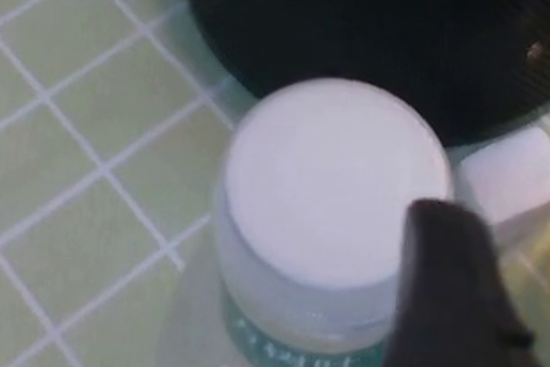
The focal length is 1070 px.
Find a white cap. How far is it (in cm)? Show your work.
Pixel: (329, 163)
Opposite edges: (270, 312), (379, 89)
Span in the image = √((379 − 270)² + (312 − 89)²) = 248 px
True span ≈ 4.2 cm
Depth = focal length × true span / span in the image = 1070 × 4.2 / 248 = 18.1 cm
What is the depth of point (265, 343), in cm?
19.7
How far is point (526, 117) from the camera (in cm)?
39.9
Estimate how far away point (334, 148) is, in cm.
17.9
